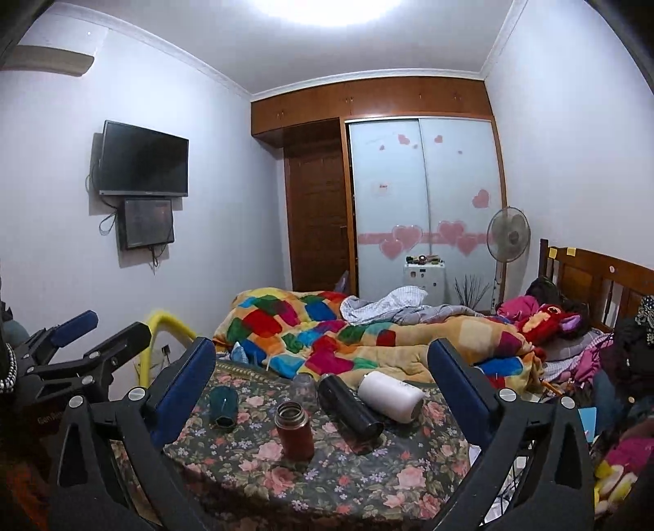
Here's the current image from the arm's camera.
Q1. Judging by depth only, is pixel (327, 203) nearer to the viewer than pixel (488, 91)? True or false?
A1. False

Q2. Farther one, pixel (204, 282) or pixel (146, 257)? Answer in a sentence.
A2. Pixel (204, 282) is farther.

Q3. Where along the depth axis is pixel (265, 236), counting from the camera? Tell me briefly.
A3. Roughly 2.93 m from the viewpoint.

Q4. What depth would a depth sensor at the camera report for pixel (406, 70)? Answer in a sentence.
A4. Its depth is about 1.84 m.

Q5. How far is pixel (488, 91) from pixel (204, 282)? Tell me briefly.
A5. Estimated: 3.28 m.

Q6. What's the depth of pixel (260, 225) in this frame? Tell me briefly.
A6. About 2.80 m.

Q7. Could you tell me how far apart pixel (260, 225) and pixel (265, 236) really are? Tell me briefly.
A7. Just about 0.18 m.

